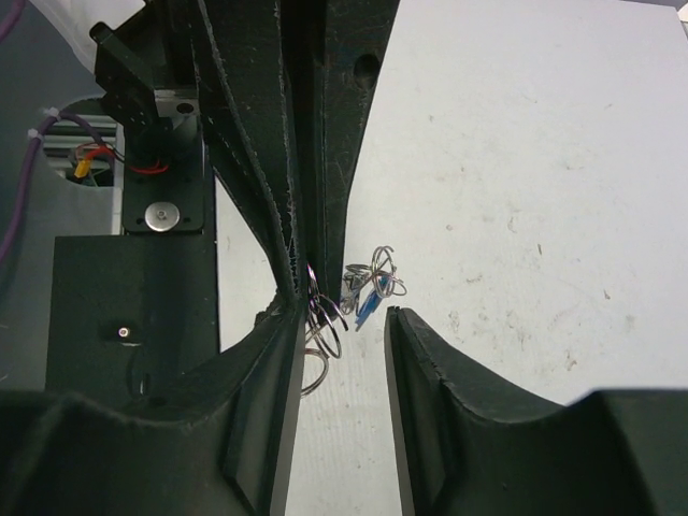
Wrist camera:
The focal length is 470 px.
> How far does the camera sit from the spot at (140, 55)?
Looks like 32.6 centimeters.
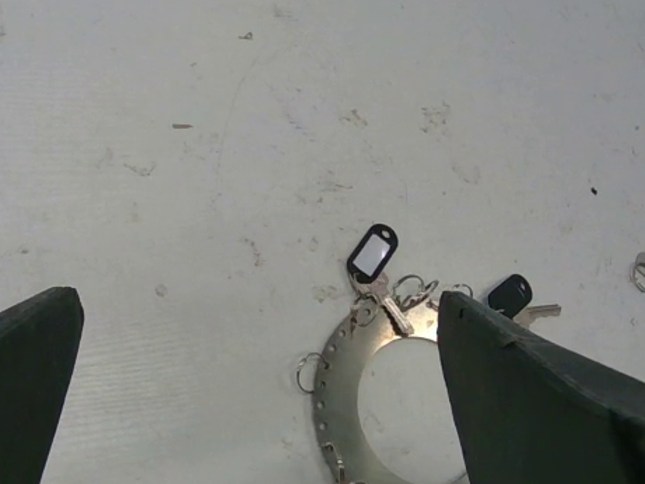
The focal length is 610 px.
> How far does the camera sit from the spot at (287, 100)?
Looks like 41.8 centimeters.
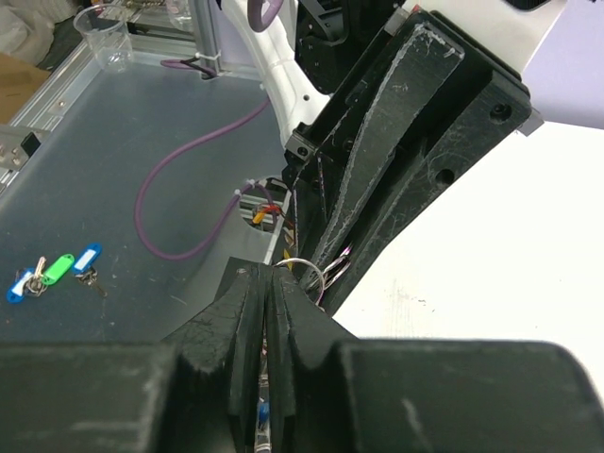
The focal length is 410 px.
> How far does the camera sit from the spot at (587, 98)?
Looks like 65.5 centimeters.
